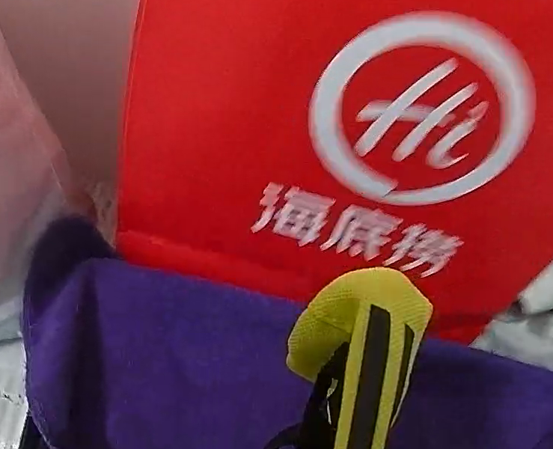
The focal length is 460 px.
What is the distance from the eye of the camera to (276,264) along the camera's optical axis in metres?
0.23

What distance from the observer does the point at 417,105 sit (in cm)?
16.6

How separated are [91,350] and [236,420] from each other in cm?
8.0

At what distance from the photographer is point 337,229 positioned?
0.21 m

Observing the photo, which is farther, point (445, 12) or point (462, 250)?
point (462, 250)

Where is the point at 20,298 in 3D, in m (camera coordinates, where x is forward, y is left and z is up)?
(0.202, 0.127, -0.028)

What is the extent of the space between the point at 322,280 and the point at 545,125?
132 mm

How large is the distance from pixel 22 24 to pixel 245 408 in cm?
27.5

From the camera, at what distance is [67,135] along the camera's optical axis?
0.947 feet

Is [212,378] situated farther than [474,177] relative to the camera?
Yes

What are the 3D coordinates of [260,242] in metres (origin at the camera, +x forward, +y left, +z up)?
(0.220, 0.007, -0.008)

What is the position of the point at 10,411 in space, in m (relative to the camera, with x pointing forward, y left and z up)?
(0.189, 0.136, -0.082)

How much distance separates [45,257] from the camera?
0.21m

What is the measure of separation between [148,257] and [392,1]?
0.17m

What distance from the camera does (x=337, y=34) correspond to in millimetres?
151

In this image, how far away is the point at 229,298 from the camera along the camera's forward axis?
0.23m

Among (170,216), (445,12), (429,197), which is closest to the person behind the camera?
(445,12)

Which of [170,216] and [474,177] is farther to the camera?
[170,216]

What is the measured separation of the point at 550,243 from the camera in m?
0.21

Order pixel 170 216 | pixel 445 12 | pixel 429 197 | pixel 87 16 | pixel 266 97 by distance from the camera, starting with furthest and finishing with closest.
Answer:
pixel 87 16 > pixel 170 216 > pixel 429 197 > pixel 266 97 > pixel 445 12

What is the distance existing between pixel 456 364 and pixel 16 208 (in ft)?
0.83

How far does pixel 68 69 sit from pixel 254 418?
24.3 cm

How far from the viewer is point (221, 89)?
0.17 m
